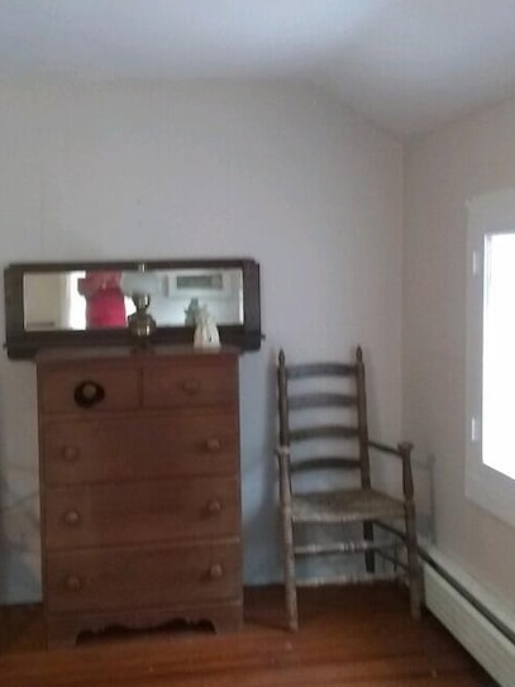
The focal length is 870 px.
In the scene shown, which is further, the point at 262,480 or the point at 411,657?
the point at 262,480

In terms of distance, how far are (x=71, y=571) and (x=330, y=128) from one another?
1970mm

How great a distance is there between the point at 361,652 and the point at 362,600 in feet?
1.40

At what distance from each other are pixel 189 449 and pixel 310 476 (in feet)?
2.42

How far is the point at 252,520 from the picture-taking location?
11.9ft

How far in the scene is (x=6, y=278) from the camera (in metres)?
3.30

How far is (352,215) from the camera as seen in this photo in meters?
3.58

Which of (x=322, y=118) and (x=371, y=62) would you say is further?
(x=322, y=118)

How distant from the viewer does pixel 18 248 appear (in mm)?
3332

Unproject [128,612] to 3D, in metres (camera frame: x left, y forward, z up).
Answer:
(0.46, 3.10, -0.95)

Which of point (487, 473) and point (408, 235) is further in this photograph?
point (408, 235)

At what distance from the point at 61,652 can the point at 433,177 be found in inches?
85.6

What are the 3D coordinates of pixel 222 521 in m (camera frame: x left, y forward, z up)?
(0.13, 3.12, -0.63)

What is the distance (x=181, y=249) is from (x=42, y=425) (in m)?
0.92

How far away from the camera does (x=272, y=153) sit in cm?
348

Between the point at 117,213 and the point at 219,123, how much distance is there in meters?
0.54

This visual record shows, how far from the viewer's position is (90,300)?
11.0 ft

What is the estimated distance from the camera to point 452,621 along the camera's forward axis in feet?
10.0

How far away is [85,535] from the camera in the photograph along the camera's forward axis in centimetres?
303

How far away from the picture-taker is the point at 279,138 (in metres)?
3.48

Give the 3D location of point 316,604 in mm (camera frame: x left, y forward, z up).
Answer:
(-229, 3423, -1007)
